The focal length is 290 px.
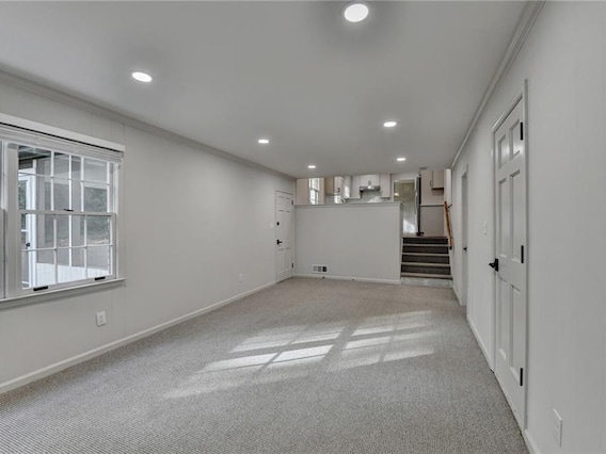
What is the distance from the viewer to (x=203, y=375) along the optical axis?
2.47m

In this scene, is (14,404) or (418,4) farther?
(14,404)

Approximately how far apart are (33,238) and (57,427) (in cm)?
151

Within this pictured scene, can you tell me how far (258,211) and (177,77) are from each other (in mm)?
3445

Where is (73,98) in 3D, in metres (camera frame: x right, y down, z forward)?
(-2.05, -1.15, 2.66)

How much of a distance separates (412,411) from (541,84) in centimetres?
209

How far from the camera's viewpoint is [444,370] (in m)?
2.52

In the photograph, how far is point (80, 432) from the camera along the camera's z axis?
71.6 inches

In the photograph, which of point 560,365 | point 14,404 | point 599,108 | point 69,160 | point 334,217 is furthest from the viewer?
point 334,217

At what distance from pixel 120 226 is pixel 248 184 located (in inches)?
98.1

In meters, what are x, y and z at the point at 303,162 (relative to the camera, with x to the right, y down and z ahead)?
(0.02, -1.16, 5.28)

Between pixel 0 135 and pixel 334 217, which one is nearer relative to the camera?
pixel 0 135

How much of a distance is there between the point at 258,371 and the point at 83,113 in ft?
9.41

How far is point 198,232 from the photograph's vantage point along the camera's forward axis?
416 centimetres

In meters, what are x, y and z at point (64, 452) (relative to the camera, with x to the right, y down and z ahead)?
(-1.33, 1.26, 1.67)

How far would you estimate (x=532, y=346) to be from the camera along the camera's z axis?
64.0 inches

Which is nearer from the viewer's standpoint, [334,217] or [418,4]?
[418,4]

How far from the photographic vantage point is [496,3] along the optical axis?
1.51 meters

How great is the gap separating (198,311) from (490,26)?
4.21 meters

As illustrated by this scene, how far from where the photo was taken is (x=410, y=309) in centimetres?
435

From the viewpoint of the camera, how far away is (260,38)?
182 cm

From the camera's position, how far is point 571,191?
1205 mm

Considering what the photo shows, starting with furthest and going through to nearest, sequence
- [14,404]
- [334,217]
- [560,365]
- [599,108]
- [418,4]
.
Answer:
[334,217] > [14,404] > [418,4] > [560,365] > [599,108]
